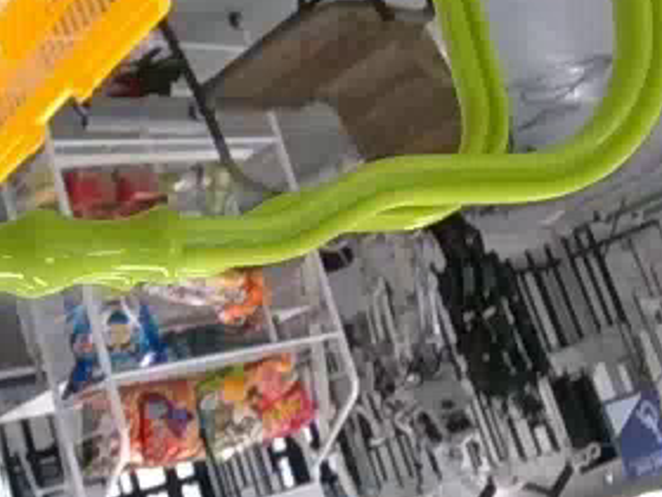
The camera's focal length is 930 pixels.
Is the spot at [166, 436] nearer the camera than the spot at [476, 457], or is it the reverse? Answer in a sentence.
The spot at [166, 436] and the spot at [476, 457] differ in depth, and the closer of them is the spot at [166, 436].
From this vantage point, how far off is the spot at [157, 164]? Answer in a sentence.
The spot at [157, 164] lies at roughly 7.7 feet from the camera.
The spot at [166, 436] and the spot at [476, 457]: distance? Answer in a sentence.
A string stretched from the spot at [166, 436] to the spot at [476, 457] would measure 8.1 feet.
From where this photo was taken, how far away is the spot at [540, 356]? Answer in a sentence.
The z-distance from the camera to the spot at [540, 356] is 16.2 feet.
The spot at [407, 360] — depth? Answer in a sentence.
The distance between the lens and the spot at [407, 360] is 13.6 feet.
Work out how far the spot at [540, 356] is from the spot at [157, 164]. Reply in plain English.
Straight-line distance, the spot at [540, 356] to the spot at [157, 164]: 10.1 feet.
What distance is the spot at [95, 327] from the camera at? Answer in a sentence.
From the viewpoint of this photo, the spot at [95, 327] is 6.4 feet away.
